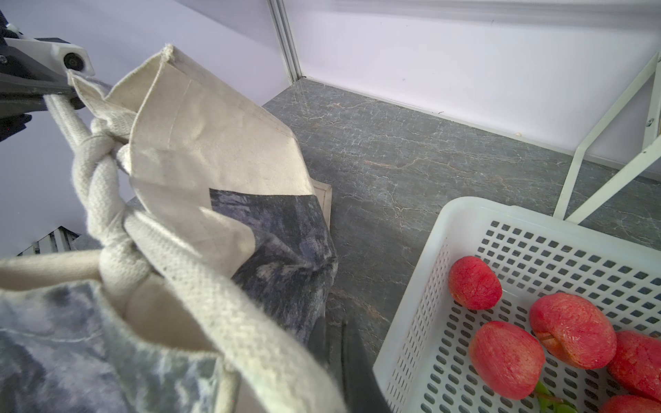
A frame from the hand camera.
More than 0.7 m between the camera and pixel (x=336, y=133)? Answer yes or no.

No

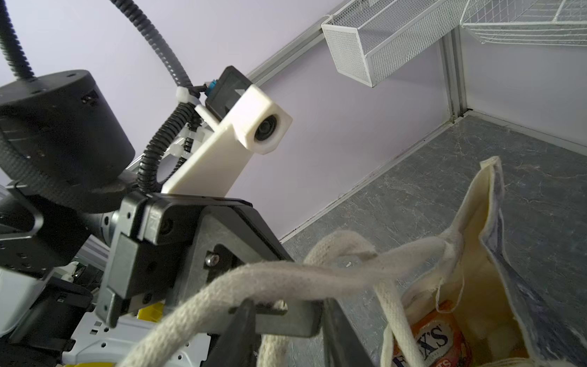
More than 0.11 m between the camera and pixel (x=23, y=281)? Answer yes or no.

Yes

